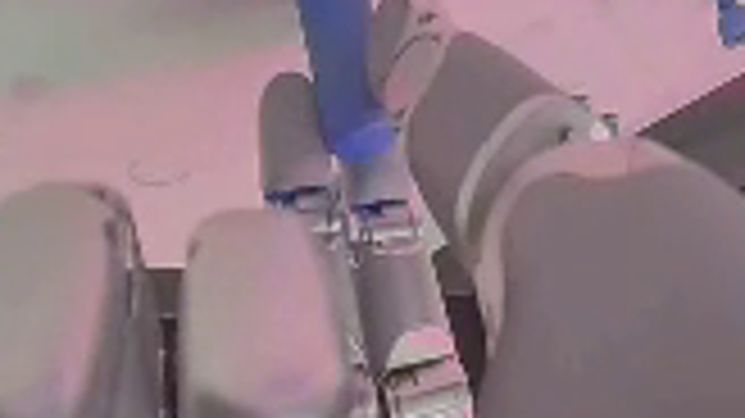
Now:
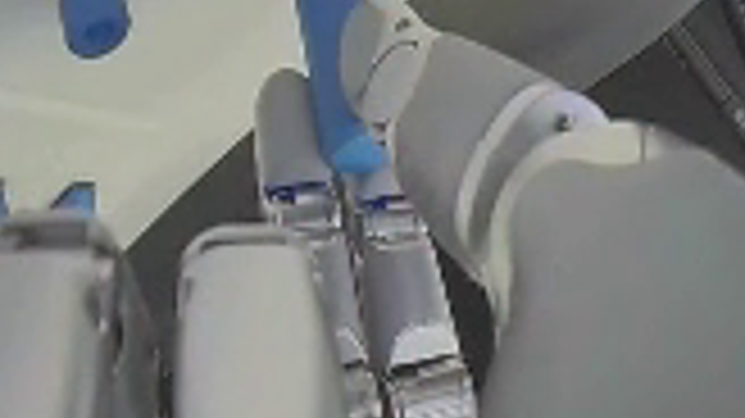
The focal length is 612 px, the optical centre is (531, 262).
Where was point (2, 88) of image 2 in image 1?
[626, 44]
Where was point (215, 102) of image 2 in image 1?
[691, 81]
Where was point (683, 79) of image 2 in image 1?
out of view
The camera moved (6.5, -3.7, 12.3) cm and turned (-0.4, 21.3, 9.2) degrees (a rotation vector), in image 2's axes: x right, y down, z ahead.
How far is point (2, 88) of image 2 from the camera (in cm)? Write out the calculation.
Same point in image 1: (626, 44)
Lens distortion: too large to triangulate
Depth by eye ≈ 11.3 cm
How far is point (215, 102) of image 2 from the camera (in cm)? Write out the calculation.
Same point in image 1: (691, 81)
Lens distortion: too large to triangulate
Depth by eye ≈ 19.8 cm
